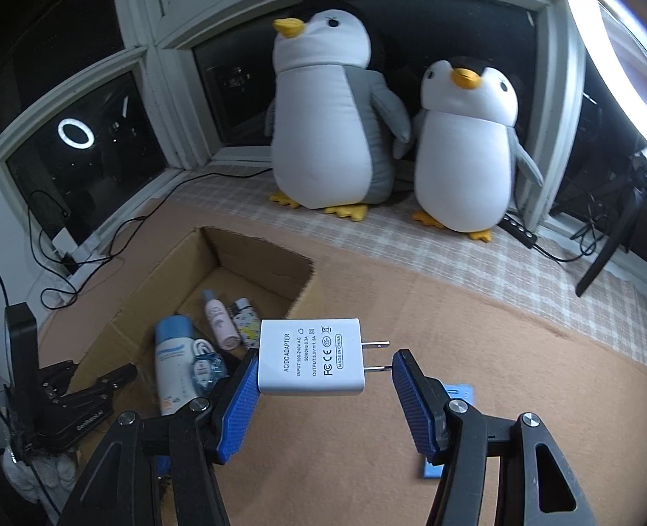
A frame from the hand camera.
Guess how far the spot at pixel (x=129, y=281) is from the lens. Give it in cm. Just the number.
33.1
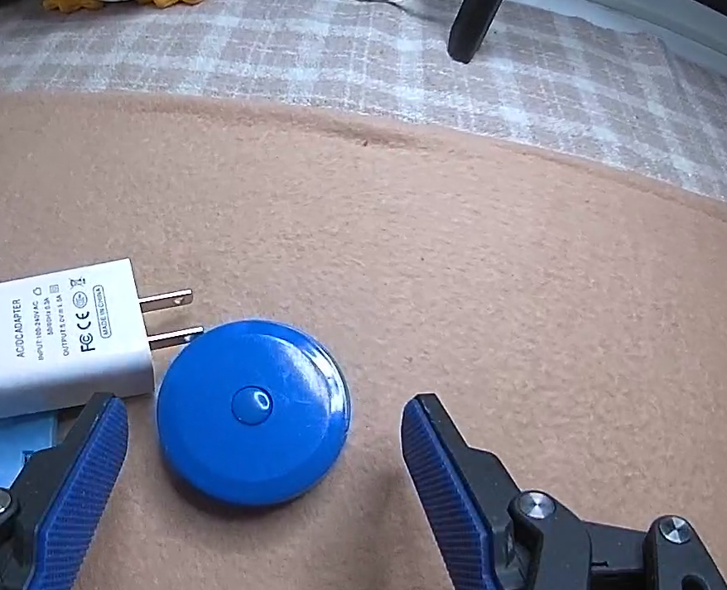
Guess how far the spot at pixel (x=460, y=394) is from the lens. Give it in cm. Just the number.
14.7
